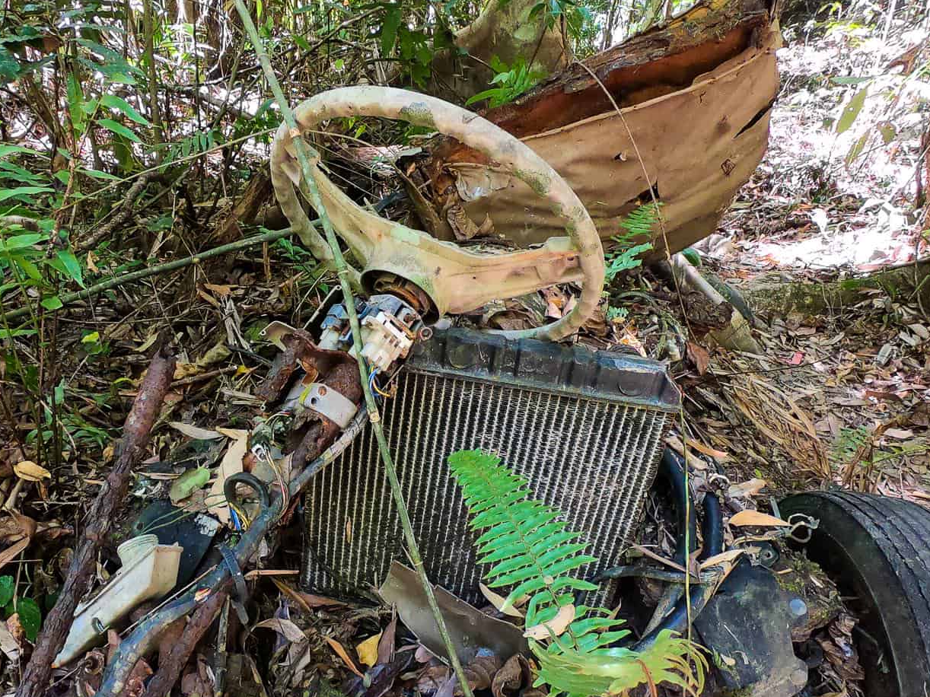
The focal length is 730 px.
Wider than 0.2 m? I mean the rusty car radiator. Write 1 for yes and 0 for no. 1
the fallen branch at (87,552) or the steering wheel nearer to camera fallen branch
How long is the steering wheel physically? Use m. 0.383
